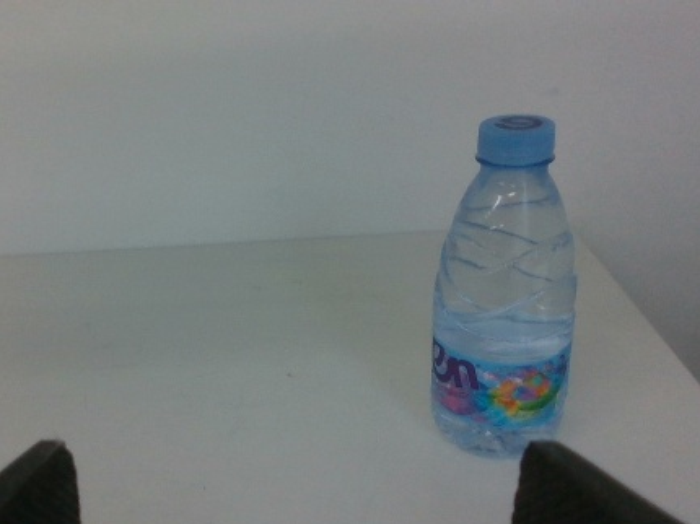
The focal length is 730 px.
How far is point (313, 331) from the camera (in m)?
0.514
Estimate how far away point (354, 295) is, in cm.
55.9
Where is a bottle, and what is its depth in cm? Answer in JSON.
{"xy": [507, 279], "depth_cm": 33.6}
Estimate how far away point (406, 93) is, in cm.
58.9
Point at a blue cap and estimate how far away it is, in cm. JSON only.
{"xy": [516, 135], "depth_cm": 31.3}
